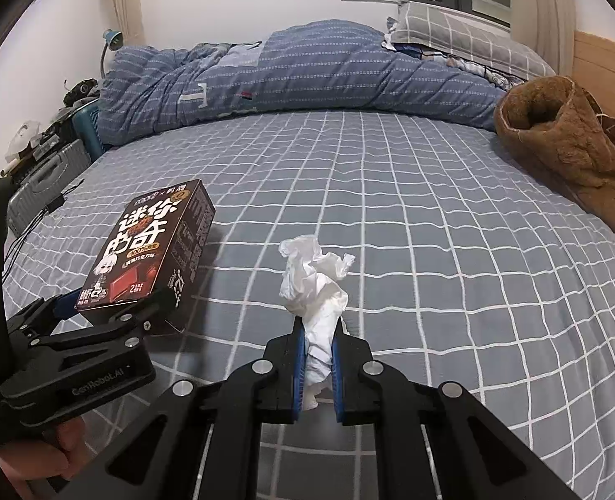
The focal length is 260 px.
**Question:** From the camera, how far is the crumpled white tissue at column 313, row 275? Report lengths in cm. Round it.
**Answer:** 11 centimetres

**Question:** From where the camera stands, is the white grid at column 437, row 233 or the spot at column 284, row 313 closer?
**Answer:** the spot at column 284, row 313

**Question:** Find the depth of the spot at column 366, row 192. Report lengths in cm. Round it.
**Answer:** 33 centimetres

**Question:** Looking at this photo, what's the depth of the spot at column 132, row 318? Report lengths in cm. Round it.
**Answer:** 10 centimetres

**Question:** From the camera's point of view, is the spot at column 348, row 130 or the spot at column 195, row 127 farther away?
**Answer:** the spot at column 195, row 127

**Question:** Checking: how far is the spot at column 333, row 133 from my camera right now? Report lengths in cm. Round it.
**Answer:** 53 centimetres

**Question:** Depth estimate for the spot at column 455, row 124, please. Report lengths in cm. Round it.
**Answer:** 58 centimetres

